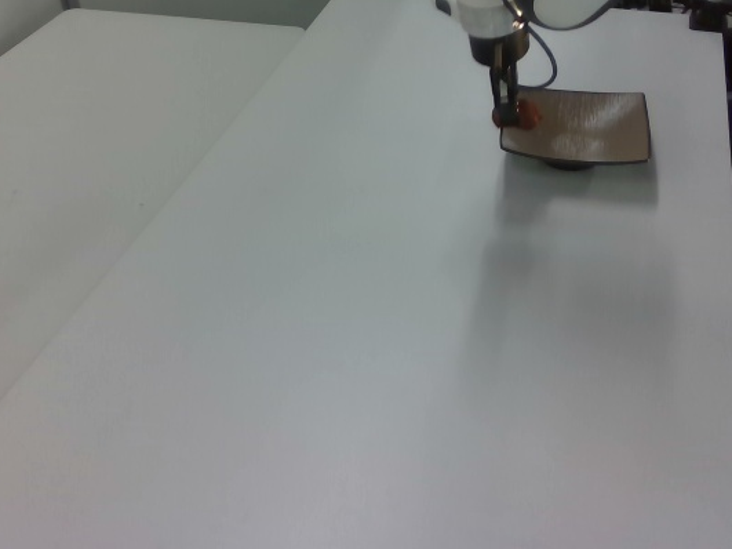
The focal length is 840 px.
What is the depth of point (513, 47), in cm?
106.9
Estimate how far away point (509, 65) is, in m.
1.087
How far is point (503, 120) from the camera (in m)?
1.192
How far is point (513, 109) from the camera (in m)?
1.126
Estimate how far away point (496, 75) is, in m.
1.100
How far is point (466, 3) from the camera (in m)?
1.032
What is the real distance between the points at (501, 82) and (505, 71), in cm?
1.8
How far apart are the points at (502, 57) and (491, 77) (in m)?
0.054
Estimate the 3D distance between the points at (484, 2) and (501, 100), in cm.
14.6
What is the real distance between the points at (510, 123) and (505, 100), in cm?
9.3
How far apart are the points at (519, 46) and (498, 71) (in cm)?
4.1
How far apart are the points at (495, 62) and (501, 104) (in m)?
0.055
